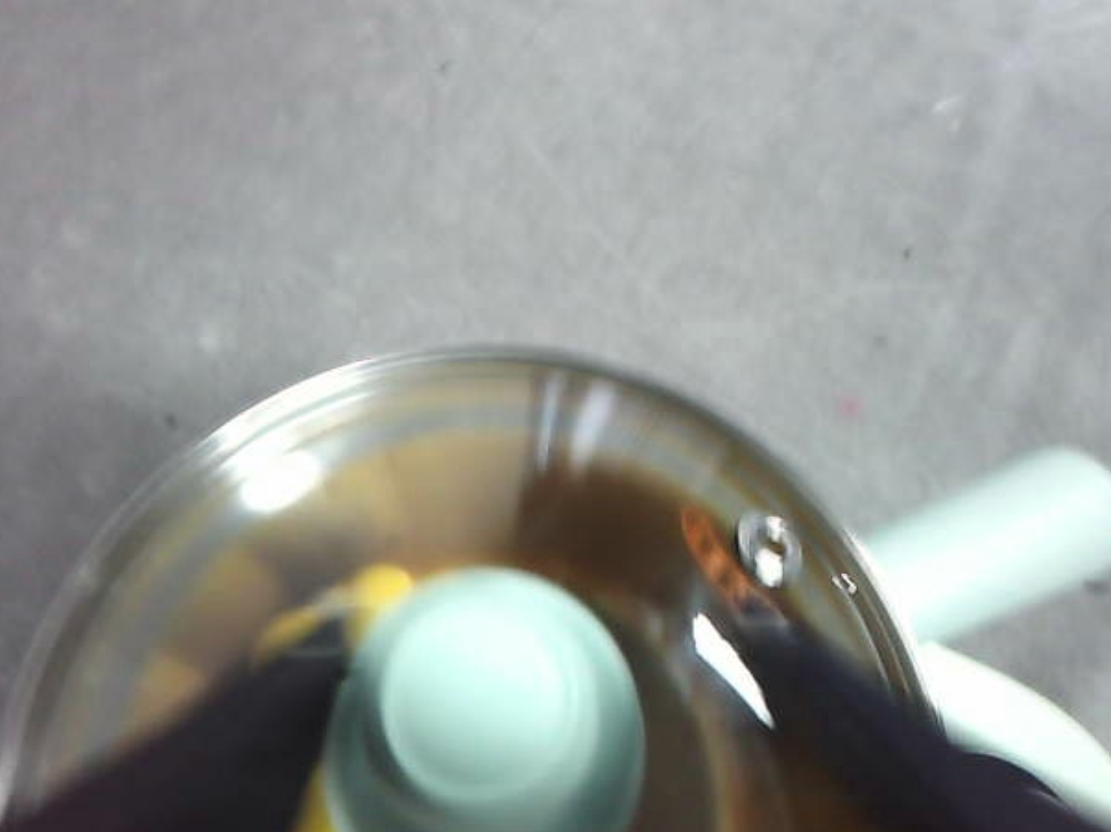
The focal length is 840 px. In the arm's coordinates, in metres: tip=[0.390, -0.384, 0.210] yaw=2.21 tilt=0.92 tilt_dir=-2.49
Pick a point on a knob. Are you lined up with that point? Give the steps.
Knob: at (488, 713)
Spot straight below the gripper: (554, 628)
Gap right in the picture ≈ -0.008 m
Gap up in the picture ≈ -0.014 m
Picture right, in the arm's axes = (cos(yaw), sin(yaw)) = (cos(2.21), sin(2.21)) = (-0.597, 0.803)
Picture up, in the arm's axes = (-sin(yaw), cos(yaw)) = (-0.803, -0.597)
Move = gap right × picture right + gap up × picture up = -0.008 × (-0.597, 0.803) + (-0.014) × (-0.803, -0.597) = (0.016, 0.002) m
New position = tip + move = (0.390, -0.384) + (0.016, 0.002) = (0.406, -0.382) m
Distance to move = √(0.016² + 0.002²) = 0.016 m
Lined up (within 0.02 m)? 0.016 < 0.02, so yes
